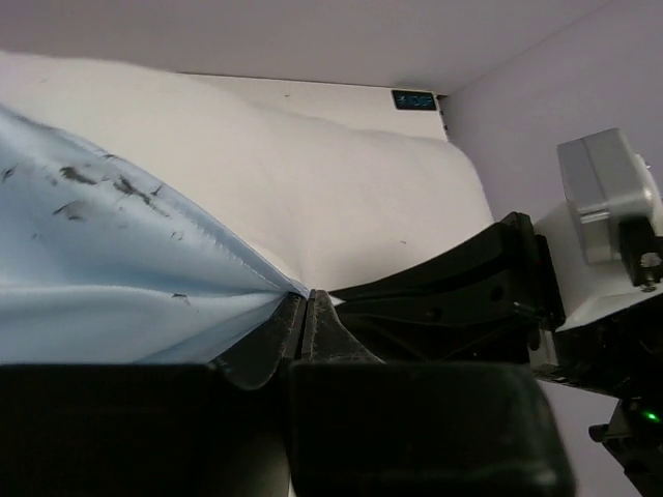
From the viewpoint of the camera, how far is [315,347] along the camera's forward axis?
90 millimetres

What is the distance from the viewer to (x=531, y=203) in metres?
0.684

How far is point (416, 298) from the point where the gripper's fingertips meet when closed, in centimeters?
8.2

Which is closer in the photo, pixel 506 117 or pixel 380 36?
pixel 380 36

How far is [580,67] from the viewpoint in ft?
1.941

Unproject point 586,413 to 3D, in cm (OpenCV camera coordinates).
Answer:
(44.5, 27.2, 68.0)

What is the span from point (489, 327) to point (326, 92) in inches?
18.53

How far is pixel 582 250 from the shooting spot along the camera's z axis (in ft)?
0.531

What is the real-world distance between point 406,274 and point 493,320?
5.7 centimetres

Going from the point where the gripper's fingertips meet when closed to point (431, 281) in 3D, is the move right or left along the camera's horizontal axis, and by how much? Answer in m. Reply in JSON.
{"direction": "right", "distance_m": 0.061}

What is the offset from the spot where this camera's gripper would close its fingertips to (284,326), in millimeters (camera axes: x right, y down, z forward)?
(-5, 2, -45)

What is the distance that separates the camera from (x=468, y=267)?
0.652 feet

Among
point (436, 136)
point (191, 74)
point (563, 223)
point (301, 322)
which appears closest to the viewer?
point (301, 322)

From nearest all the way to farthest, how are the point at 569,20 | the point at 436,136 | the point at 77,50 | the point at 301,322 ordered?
1. the point at 301,322
2. the point at 77,50
3. the point at 569,20
4. the point at 436,136

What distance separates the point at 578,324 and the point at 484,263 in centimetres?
4.8

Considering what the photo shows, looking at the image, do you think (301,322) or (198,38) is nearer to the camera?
(301,322)

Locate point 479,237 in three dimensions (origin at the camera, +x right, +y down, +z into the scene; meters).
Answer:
(0.077, -0.007, 0.201)

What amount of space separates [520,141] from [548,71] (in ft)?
0.360

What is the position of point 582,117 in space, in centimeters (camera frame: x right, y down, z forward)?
(38.8, -20.2, 60.3)

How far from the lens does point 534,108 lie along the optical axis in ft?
2.139

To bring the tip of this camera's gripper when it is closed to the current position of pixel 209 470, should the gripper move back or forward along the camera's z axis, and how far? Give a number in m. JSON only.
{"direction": "back", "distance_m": 0.108}

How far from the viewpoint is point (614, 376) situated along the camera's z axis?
21.7cm

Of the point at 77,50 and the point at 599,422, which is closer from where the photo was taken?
the point at 77,50

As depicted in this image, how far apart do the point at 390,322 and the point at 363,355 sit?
137 millimetres

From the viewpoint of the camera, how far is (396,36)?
0.509 metres

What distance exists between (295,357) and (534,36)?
703mm

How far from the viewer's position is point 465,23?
1.703 feet
